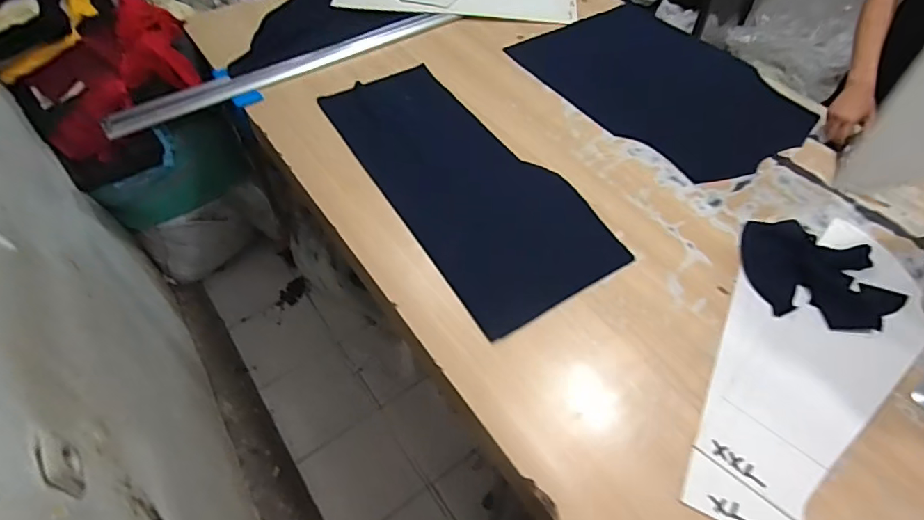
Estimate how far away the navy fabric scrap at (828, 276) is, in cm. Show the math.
Endpoints: (740, 247), (905, 304)
True size ~ 33.8 cm
Apparent size = sqrt((905 - 740)**2 + (304 - 247)**2) = 175 px
Focal length ~ 480 px
Depth = focal length * true size / apparent size = 480 * 33.8 / 175 = 92.7 cm
